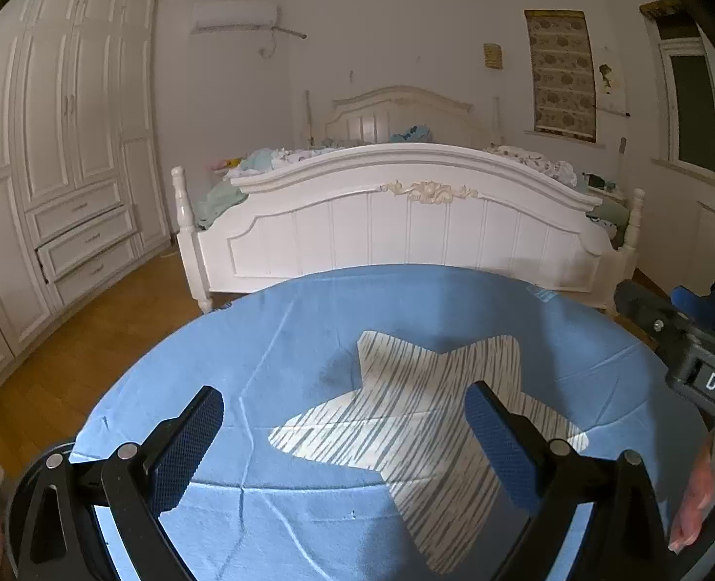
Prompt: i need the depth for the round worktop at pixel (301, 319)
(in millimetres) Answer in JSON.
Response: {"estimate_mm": 288}

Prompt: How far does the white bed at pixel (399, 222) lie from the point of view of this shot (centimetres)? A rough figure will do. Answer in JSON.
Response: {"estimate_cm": 96}

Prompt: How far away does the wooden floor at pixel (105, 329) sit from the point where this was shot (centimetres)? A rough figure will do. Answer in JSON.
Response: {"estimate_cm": 120}

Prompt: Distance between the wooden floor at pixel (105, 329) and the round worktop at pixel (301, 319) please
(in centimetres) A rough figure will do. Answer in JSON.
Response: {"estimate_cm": 160}

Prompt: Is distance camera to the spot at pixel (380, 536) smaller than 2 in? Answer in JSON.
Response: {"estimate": false}

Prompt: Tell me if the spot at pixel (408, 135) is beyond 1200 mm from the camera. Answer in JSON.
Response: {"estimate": true}

